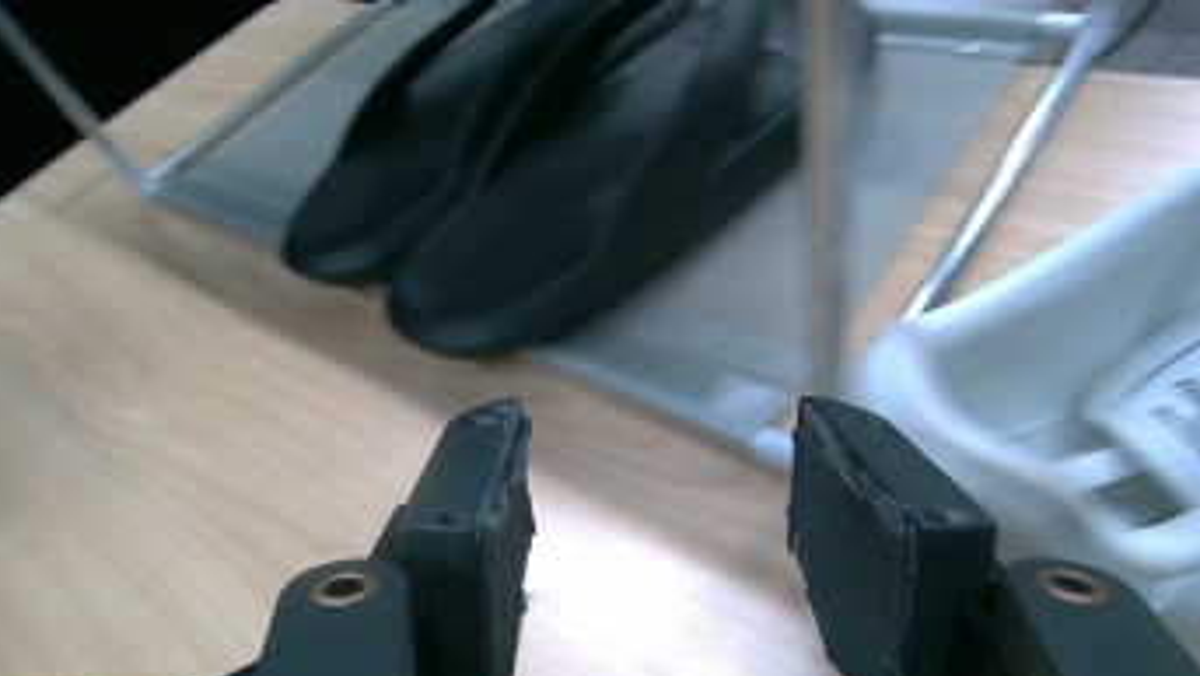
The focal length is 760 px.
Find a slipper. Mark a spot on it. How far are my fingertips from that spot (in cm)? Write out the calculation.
Where the fingertips would meet: at (659, 464), depth ≈ 11.2 cm
Slipper: at (593, 201), depth ≈ 30.9 cm
Forward = object depth - fingertip depth = 30.9 - 11.2 = 19.7 cm
Right of the fingertips ≈ -1.2 cm
Down from the fingertips ≈ -9.5 cm
Total distance = √(forward² + right² + down²) = √(19.7² + (-1.2)² + (-9.5)²) = 21.9 cm
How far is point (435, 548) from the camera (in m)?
0.072
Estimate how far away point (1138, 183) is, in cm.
28.5
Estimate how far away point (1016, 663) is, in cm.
6.5
